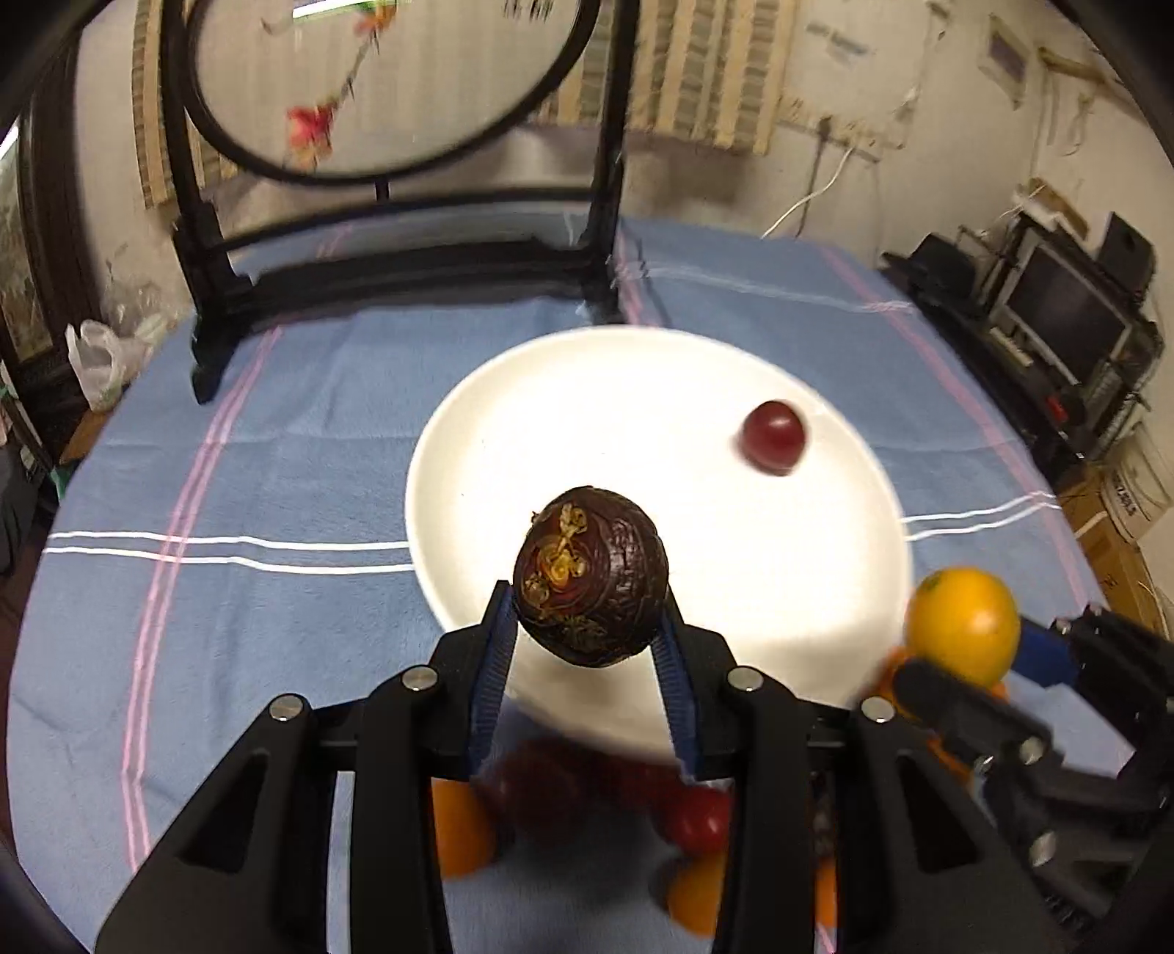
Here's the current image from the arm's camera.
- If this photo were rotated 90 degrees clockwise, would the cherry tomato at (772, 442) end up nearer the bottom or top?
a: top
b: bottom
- b
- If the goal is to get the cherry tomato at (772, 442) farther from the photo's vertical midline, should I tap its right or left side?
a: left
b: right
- a
